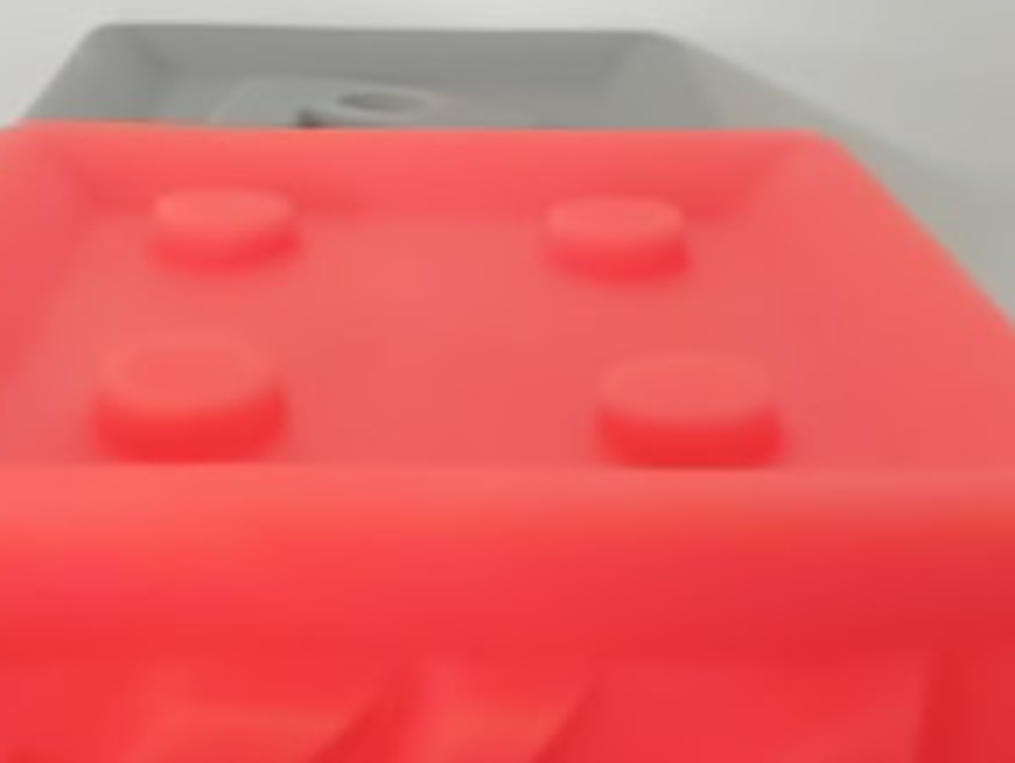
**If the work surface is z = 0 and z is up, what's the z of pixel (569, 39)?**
It's 0.0 cm up.

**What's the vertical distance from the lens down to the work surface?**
It's 16.1 cm up.

